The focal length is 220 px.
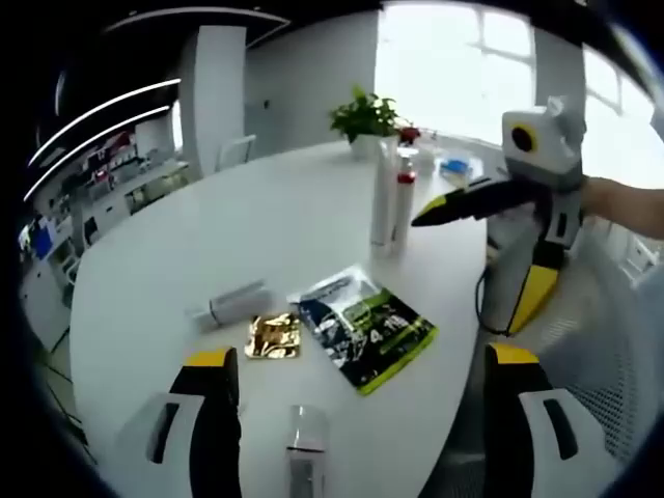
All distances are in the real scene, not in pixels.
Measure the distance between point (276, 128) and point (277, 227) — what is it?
2.96m

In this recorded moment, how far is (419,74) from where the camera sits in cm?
167.3

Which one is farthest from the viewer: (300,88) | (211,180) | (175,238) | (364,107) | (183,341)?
(300,88)

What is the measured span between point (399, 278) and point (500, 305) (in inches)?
6.20

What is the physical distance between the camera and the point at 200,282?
0.953ft

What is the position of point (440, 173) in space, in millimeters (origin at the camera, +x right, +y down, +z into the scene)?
(365, -349, 837)

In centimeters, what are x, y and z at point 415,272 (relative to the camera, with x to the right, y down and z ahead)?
(9.4, 2.5, 32.7)

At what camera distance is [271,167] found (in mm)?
893

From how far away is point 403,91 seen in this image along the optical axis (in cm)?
186.2

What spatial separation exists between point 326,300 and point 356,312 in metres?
0.04

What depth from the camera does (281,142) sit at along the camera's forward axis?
2.73m

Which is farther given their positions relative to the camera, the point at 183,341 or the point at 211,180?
the point at 211,180

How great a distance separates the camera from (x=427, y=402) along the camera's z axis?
0.556ft

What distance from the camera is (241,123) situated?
2.22 meters

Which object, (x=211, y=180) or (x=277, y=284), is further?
(x=211, y=180)

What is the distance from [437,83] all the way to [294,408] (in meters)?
2.64

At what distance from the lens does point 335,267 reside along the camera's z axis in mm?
333

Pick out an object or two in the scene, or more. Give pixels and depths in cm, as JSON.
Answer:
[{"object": "white table", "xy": [187, 239], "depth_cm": 39.8}, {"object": "potted plant", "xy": [363, 114], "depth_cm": 89.5}, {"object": "gold sachet", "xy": [274, 335], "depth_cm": 22.8}]
